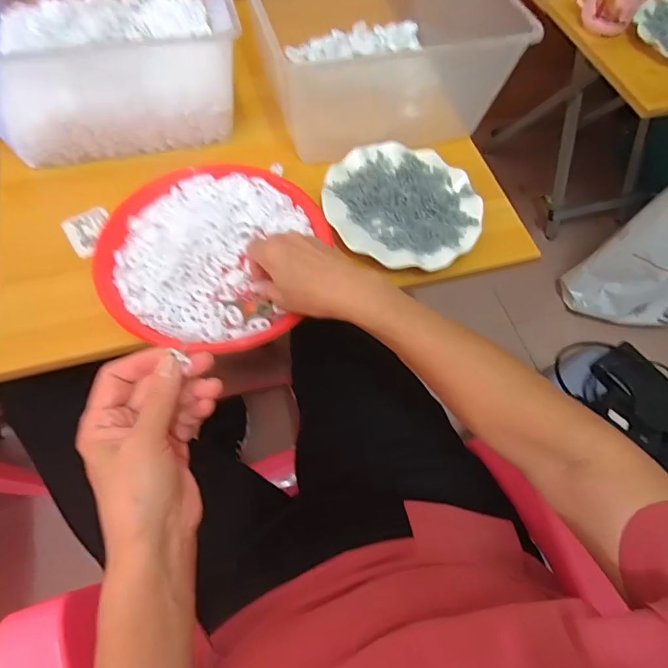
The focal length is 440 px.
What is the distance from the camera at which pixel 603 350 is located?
66.5 centimetres

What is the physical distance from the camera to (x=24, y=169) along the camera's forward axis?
0.525m

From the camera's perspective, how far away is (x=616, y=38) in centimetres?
69.5

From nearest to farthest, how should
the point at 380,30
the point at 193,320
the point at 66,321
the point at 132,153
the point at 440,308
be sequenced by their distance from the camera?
1. the point at 193,320
2. the point at 66,321
3. the point at 132,153
4. the point at 380,30
5. the point at 440,308

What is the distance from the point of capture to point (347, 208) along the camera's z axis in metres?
0.512

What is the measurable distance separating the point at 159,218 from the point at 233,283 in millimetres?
110

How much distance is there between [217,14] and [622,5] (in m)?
0.600

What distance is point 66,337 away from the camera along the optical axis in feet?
1.574

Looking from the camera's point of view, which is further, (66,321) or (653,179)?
(653,179)

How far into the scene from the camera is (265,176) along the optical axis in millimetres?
515

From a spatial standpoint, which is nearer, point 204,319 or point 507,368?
point 507,368

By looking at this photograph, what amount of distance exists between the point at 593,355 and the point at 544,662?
551mm

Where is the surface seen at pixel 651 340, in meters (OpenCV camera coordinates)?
(0.746, 0.016, 1.041)

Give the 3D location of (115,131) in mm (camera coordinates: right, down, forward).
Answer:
(-252, -234, 510)

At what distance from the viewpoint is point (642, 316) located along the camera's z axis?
39.26 inches

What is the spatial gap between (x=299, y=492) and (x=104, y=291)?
30.5 centimetres

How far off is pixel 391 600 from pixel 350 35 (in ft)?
2.352

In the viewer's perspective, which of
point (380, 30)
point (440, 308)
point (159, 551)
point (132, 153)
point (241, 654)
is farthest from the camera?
point (440, 308)

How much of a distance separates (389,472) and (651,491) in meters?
0.262

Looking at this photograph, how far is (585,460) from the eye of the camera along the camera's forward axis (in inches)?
11.82

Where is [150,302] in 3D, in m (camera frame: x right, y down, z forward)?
(-0.182, -0.031, 0.439)

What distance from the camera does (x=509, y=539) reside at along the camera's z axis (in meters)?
0.374

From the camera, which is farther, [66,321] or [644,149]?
[644,149]
